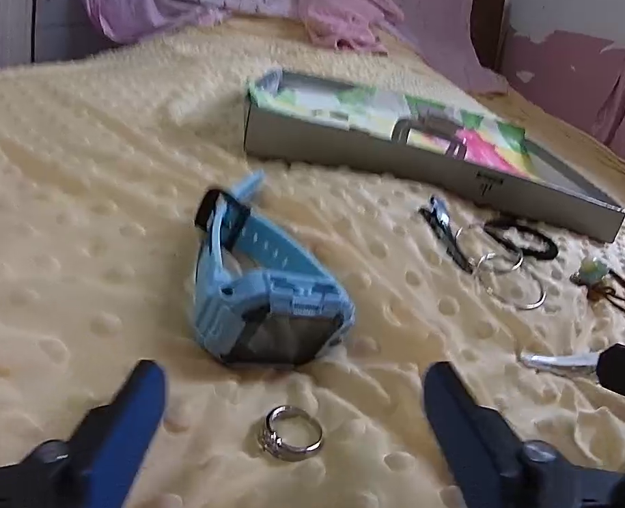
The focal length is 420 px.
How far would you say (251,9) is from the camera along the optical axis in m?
1.191

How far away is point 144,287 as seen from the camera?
151 millimetres

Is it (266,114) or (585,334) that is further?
(266,114)

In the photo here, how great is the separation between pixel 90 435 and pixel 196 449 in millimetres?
45

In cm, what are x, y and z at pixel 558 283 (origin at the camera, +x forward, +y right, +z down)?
(23.0, 15.3, 1.8)

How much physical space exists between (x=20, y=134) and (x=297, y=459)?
261mm

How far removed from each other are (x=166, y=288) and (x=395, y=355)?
93mm

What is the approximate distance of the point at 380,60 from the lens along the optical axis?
1024 millimetres

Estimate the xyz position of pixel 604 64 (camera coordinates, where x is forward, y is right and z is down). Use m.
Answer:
(1.101, 1.027, -0.661)

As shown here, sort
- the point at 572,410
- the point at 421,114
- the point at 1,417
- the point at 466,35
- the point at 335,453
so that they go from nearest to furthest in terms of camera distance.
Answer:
the point at 1,417, the point at 335,453, the point at 572,410, the point at 421,114, the point at 466,35

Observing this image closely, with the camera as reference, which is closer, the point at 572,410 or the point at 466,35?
the point at 572,410

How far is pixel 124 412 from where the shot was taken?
0.081 m

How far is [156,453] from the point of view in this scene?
0.345 ft

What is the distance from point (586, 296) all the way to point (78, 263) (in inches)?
10.88

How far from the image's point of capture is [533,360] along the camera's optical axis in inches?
6.66

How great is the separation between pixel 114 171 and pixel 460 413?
8.30 inches

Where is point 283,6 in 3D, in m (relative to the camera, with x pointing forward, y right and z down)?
(1.240, -0.091, -0.833)

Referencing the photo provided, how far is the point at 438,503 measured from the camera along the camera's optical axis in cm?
10.8

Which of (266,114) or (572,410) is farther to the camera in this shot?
(266,114)

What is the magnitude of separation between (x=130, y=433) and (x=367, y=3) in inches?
58.15

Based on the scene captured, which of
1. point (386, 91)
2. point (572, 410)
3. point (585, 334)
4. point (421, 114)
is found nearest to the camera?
point (572, 410)

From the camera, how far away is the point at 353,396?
0.144m

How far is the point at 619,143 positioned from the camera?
3.197 ft
